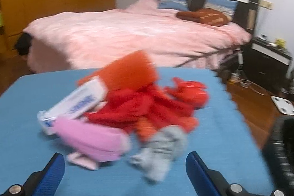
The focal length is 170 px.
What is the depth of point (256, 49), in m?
1.281
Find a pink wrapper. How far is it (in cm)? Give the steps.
Position in the image: (92, 140)
Edge pixels: (86, 156), (95, 124)
Size in the image = √((95 - 86)² + (156 - 124)²) = 33 px
Actual size ≈ 3.9 cm
Depth = focal length · actual size / size in the image = 170 · 3.9 / 33 = 20.1 cm
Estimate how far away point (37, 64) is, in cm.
120.6
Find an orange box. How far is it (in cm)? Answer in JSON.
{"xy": [128, 74], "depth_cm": 25.1}
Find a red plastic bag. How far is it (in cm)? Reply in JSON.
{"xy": [147, 110], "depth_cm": 24.8}
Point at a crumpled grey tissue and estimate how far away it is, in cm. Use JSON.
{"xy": [161, 151], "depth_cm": 20.6}
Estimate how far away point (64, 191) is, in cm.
18.3
